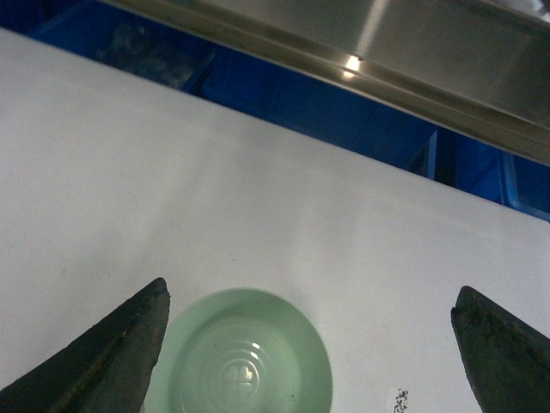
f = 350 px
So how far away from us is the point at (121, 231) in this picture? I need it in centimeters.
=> 29.0 centimeters.
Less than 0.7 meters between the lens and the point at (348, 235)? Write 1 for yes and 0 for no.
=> 1
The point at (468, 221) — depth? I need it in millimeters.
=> 371 millimeters.
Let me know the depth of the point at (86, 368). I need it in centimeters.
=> 6.6 centimeters.
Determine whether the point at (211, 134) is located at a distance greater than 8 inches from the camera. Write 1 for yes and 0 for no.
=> 1
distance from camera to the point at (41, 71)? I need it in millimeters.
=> 345 millimeters.
